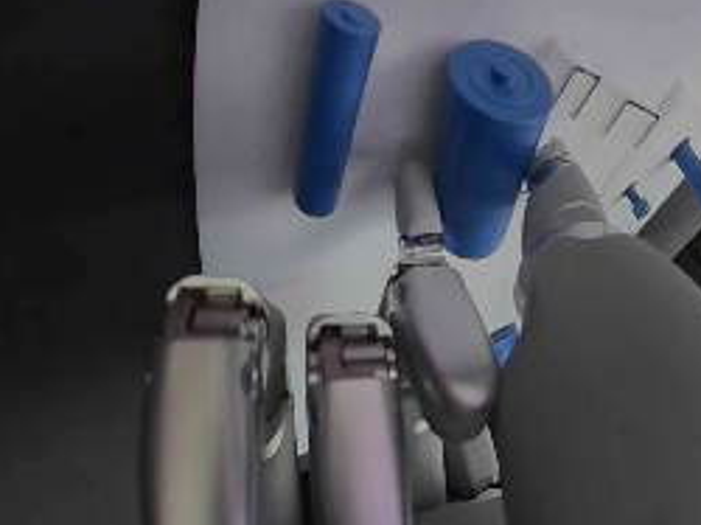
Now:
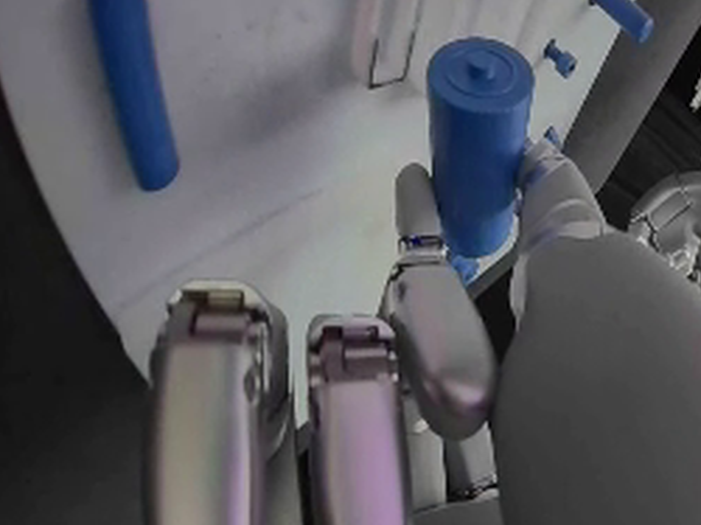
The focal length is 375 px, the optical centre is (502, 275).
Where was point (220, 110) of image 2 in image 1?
[382, 167]
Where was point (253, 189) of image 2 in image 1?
[378, 240]
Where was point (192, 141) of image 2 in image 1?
[349, 183]
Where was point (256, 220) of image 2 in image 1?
[368, 266]
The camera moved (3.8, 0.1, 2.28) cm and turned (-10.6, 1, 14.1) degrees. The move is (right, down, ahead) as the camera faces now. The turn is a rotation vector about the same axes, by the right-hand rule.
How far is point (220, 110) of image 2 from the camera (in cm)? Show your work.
Match in image 1: (382, 167)
Lens distortion: too large to triangulate
Depth: about 9.7 cm
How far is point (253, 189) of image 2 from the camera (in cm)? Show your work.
Match in image 1: (378, 240)
Lens distortion: too large to triangulate
Depth: about 12.8 cm
